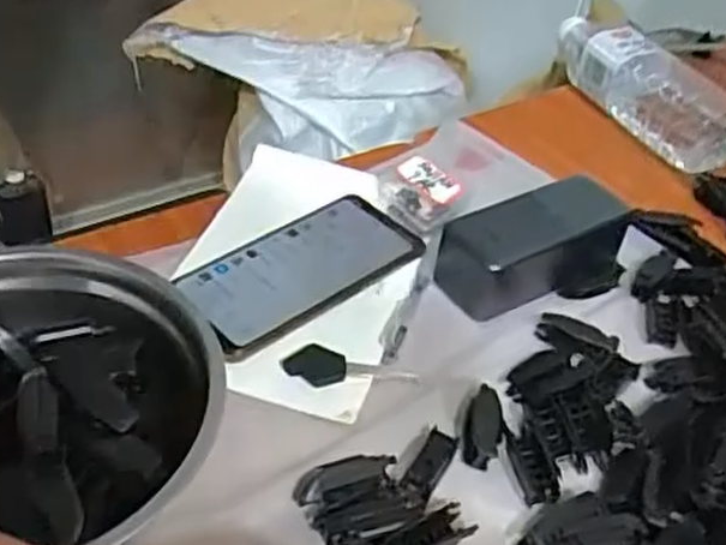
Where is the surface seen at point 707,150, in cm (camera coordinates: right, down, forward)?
(26.6, -9.4, 65.6)

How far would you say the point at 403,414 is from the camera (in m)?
0.462

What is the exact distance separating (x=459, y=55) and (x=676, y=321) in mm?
825

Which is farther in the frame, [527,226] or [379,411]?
[527,226]

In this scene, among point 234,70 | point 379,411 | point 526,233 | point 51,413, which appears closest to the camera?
point 51,413

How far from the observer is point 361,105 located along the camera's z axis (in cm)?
117.8

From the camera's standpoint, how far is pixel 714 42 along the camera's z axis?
82.2 centimetres

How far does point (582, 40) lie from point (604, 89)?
72mm

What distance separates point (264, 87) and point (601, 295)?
70.9 centimetres

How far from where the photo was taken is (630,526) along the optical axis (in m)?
0.419

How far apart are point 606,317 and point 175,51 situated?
83.0 cm

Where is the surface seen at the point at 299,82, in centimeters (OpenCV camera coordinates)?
(-8.9, -26.5, 115.5)

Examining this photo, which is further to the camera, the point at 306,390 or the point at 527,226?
the point at 527,226

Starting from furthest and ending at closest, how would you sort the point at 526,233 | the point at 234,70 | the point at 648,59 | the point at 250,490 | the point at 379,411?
the point at 234,70 > the point at 648,59 > the point at 526,233 > the point at 379,411 > the point at 250,490

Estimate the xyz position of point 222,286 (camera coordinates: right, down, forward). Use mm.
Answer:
(-88, 9, 518)

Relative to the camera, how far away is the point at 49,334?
0.453 metres

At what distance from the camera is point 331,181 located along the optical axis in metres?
0.601

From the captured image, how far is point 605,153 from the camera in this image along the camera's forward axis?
2.206ft

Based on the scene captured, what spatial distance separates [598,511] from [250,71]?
869 mm

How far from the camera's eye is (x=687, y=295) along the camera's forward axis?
54.6 centimetres

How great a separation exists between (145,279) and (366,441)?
153mm

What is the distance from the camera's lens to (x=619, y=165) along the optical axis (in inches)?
26.34

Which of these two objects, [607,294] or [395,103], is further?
[395,103]
